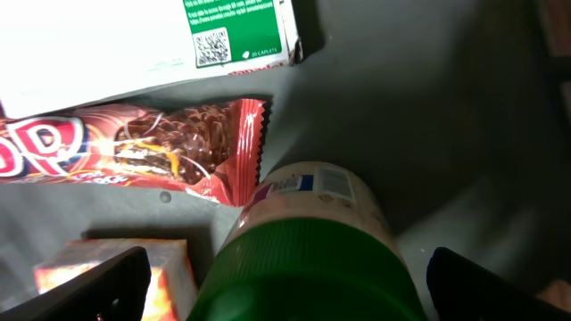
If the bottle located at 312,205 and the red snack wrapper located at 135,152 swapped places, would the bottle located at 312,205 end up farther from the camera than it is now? yes
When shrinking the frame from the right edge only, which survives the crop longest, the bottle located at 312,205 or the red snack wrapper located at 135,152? the red snack wrapper
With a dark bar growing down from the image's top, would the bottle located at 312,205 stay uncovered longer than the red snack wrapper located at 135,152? yes
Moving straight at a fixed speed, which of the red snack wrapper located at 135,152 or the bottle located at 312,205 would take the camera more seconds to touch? the red snack wrapper
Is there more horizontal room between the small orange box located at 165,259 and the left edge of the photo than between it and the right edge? no
